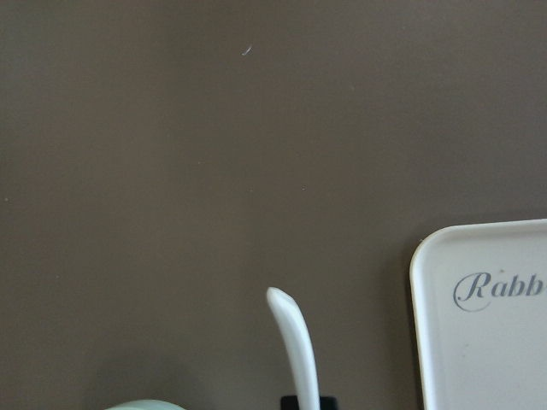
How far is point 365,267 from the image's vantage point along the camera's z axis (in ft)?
0.999

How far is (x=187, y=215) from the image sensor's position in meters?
0.341

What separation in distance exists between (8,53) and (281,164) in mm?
304

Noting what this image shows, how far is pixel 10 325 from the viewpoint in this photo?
0.386 m

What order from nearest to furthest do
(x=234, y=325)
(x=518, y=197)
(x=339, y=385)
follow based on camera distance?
(x=518, y=197), (x=339, y=385), (x=234, y=325)

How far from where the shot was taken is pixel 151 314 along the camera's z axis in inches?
13.72

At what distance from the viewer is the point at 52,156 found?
376mm

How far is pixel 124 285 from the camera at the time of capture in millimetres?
355

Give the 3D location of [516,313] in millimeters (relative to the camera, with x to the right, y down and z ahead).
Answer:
(169, 77, 276)

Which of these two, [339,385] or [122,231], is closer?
[339,385]

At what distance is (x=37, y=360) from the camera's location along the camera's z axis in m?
0.378

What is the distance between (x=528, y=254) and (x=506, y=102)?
10.9cm

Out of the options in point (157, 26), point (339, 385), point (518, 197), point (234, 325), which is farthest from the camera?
point (157, 26)

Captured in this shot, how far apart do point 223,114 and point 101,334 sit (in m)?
0.228

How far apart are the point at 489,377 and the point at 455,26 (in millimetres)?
256

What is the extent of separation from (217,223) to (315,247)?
0.280 feet

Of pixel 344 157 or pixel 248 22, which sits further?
pixel 248 22

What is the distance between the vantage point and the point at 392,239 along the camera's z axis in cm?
30.0

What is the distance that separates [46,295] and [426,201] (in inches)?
13.85

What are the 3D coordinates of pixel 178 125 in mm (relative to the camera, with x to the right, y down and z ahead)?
(-84, -68, 345)

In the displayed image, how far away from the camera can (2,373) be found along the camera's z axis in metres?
0.388

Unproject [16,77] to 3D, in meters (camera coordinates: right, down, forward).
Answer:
(-0.254, -0.125, 0.388)

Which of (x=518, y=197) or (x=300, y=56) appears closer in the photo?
(x=518, y=197)
